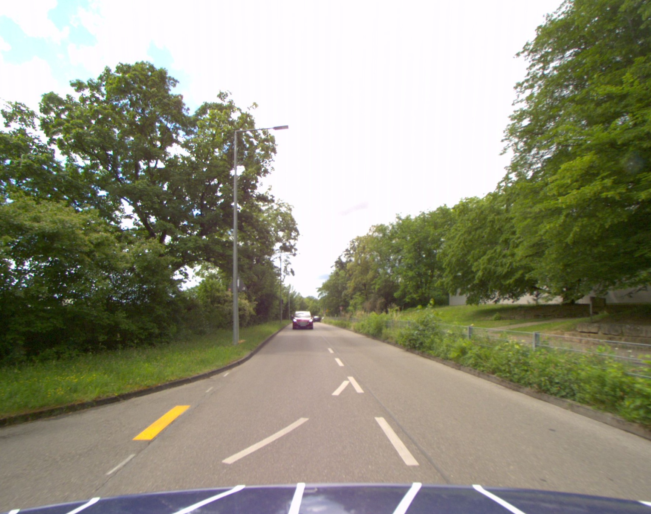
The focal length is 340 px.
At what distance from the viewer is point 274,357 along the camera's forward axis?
11.7m

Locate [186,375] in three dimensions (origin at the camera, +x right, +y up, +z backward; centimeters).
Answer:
(-327, -276, -747)

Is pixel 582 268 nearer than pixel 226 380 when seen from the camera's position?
No

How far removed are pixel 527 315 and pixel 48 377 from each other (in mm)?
27725

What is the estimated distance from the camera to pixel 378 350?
1407 centimetres

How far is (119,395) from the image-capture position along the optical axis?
5.83m

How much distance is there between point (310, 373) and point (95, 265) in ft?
21.6

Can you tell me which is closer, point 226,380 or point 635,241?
point 226,380

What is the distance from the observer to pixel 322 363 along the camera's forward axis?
1037cm

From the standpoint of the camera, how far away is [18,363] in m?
7.19

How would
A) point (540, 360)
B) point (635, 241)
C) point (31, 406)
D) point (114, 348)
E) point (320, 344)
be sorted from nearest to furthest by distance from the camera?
1. point (31, 406)
2. point (540, 360)
3. point (114, 348)
4. point (635, 241)
5. point (320, 344)

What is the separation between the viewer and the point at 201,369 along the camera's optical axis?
8.31 m

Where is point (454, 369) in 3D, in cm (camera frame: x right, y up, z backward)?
(326, -288, -865)

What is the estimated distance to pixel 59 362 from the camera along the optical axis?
27.1 ft

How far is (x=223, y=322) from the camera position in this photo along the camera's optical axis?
69.1ft

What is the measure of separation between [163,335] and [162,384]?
267 inches

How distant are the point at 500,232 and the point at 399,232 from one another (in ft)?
89.8

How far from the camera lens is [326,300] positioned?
77.1 meters

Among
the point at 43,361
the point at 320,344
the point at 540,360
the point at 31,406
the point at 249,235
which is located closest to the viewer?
the point at 31,406

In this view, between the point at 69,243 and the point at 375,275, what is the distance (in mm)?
51439

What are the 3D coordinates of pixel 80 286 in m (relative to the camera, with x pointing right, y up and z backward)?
(-6.43, -0.77, -8.51)

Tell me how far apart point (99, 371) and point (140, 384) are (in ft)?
5.43

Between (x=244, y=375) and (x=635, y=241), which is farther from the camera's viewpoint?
(x=635, y=241)
